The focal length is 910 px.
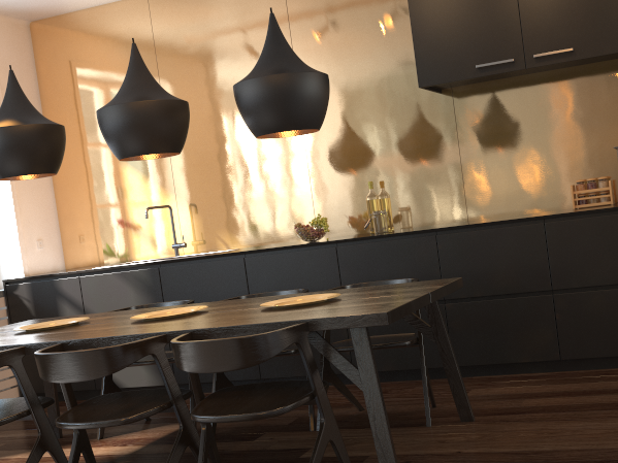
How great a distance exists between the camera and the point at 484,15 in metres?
5.27

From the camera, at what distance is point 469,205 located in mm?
5866

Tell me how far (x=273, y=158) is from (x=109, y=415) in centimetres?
314

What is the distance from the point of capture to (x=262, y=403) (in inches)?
131

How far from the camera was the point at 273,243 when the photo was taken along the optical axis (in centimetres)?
645

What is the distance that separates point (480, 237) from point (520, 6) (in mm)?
1344

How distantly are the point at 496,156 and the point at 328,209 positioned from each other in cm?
122

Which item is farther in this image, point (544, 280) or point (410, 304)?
point (544, 280)

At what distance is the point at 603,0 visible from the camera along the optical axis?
500 centimetres

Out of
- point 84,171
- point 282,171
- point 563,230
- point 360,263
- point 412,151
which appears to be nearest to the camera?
point 563,230

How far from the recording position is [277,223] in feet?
21.1

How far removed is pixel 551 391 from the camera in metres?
4.59

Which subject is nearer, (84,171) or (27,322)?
(27,322)

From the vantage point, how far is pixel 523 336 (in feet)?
16.7

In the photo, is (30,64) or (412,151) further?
(30,64)

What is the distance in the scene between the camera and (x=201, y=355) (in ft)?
10.5

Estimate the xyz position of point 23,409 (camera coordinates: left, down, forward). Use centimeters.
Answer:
(119, 75, 390)

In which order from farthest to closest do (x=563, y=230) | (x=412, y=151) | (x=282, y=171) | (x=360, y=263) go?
1. (x=282, y=171)
2. (x=412, y=151)
3. (x=360, y=263)
4. (x=563, y=230)

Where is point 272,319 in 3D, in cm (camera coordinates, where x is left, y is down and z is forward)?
(14, 34, 350)

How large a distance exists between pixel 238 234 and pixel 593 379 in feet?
9.28

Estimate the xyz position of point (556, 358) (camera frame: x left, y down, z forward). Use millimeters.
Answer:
(-1386, 711, 5009)

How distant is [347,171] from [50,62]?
255 centimetres

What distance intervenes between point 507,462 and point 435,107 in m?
2.97
